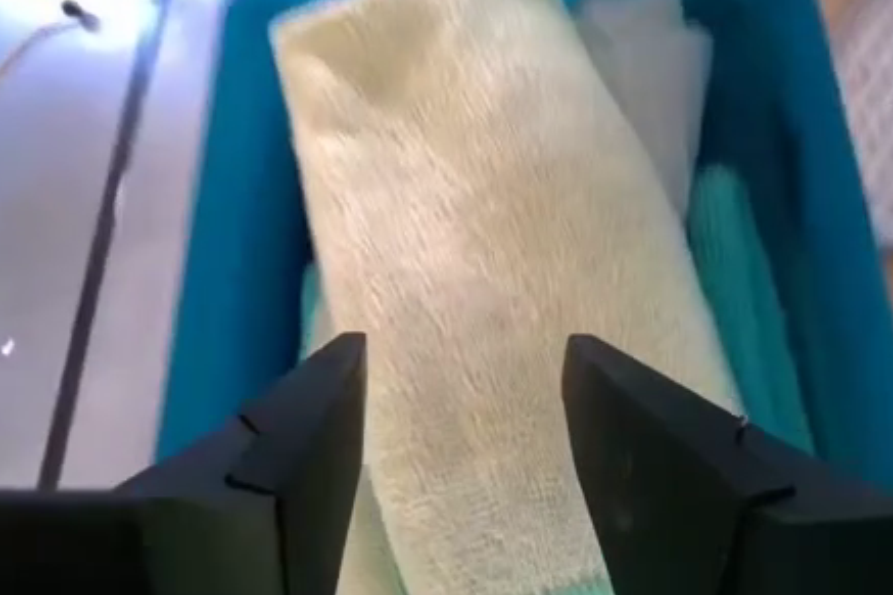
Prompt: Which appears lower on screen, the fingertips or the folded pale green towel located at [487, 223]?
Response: the fingertips

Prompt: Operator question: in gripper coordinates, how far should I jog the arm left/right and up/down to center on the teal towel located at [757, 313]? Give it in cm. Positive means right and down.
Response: +8.2, +2.1

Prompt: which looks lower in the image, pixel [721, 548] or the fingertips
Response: pixel [721, 548]

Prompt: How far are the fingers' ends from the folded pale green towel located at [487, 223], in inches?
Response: 2.8

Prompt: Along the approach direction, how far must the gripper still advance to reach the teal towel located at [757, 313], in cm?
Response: 6.3

